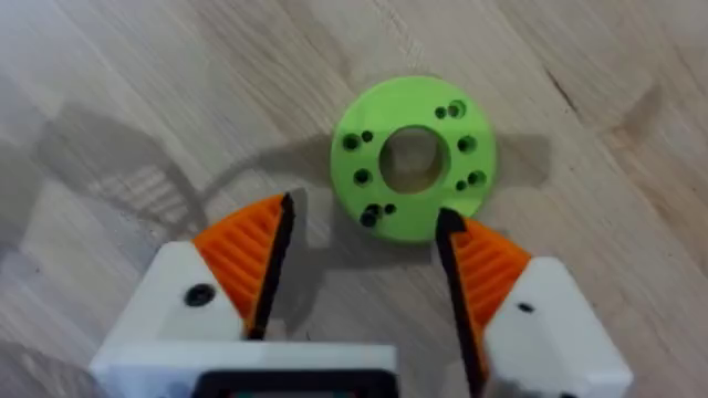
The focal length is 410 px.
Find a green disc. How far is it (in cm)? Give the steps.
Pixel: (414, 101)
Endpoints: (340, 201), (481, 114)
Size in the image = sqrt((481 - 340)**2 + (201 - 114)**2) = 166 px
Physical size ~ 8.6 cm
Depth = focal length * physical size / size in the image = 410 * 8.6 / 166 = 21.2 cm
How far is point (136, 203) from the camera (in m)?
0.226
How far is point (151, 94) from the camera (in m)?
0.221
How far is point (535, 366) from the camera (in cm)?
13.5
